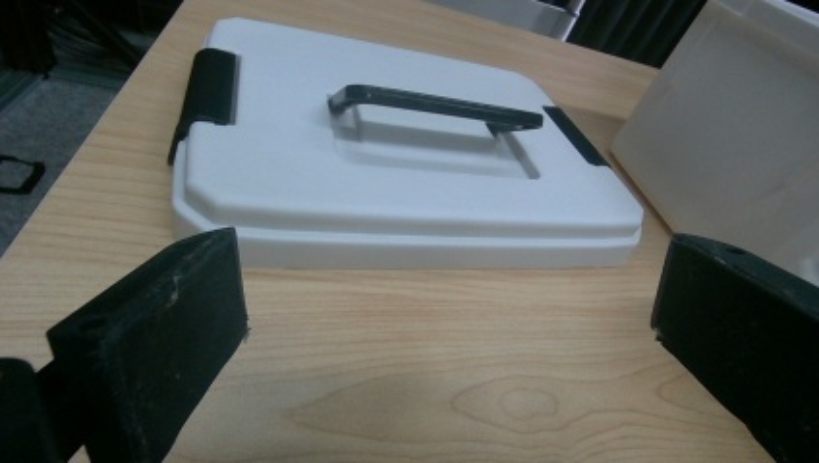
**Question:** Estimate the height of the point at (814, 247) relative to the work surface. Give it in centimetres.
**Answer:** 5.6

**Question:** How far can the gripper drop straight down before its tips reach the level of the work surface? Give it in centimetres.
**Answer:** 6.1

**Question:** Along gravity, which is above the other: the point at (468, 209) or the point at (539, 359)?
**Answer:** point at (468, 209)

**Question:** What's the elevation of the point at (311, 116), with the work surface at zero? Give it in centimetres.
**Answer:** 2.8

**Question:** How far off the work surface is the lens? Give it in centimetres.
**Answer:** 13.9

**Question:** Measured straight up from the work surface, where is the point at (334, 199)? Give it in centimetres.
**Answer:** 2.7

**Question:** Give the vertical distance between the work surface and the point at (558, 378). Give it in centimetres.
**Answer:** 0.0

